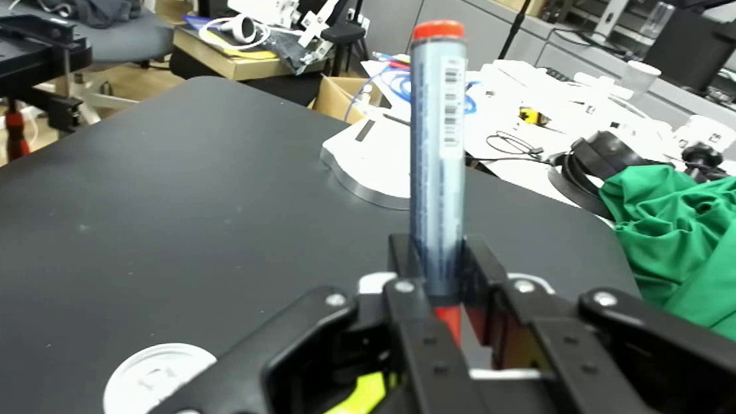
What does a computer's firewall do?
It filters network traffic to block unwanted connections.
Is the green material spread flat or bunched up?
Bunched up.
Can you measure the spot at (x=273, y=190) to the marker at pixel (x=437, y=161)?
About 16.6 inches.
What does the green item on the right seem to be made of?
It seems to be made of fabric.
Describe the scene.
A black gripper holds an upright grey-blue cylinder with a red top above a dark tabletop. A round white lid-like object lies on the table, and green fabric is bunched at the right. Behind it is a cluttered work area with cables, boxes and assorted equipment.
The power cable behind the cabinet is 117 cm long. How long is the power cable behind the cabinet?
The power cable behind the cabinet is 117 cm long.
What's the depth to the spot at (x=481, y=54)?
About 97.4 inches.
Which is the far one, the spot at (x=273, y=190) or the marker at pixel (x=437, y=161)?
The spot at (x=273, y=190).
